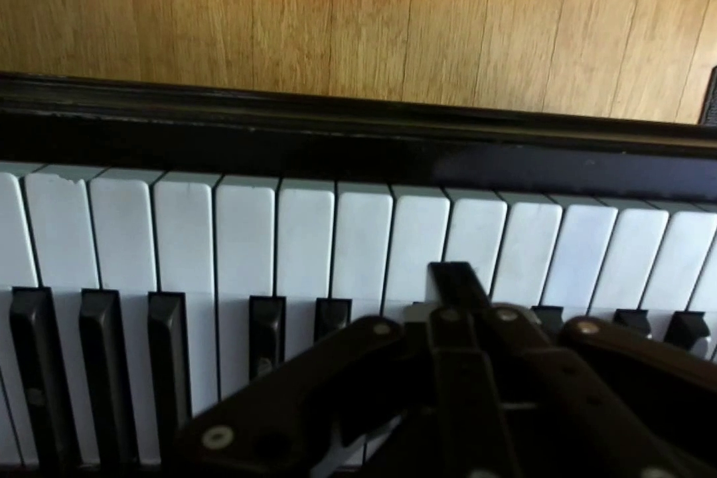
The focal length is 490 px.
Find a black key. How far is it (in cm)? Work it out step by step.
Location: (267, 332)
Edge pixels: (249, 338), (284, 338)
Apparent span = 284 − 249 = 35 px
Real span ≈ 1.5 cm
Depth = focal length × real span / apparent span = 490 × 1.5 / 35 = 21.0 cm
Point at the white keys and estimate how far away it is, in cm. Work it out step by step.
Location: (358, 246)
Edge pixels: (334, 249), (387, 254)
Apparent span = √((387 − 334)² + (254 − 249)²) = 53 px
Real span ≈ 2.2 cm
Depth = focal length × real span / apparent span = 490 × 2.2 / 53 = 20.3 cm
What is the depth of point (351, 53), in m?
0.873
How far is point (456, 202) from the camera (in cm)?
19.8
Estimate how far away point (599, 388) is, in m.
0.091
